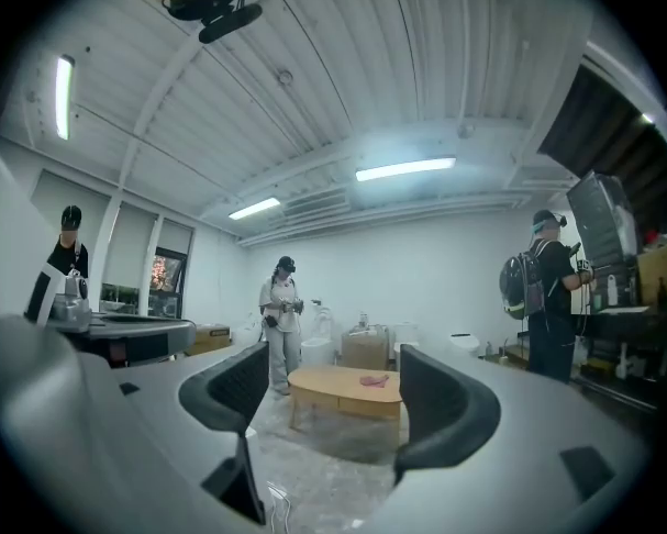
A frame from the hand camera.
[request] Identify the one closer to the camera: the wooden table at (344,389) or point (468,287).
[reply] wooden table at (344,389)
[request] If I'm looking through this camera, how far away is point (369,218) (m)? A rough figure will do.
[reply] 2.8
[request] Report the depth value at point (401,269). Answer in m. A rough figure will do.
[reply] 2.8
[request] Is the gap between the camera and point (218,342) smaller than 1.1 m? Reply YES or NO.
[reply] NO
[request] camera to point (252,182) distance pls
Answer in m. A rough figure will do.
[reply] 2.2
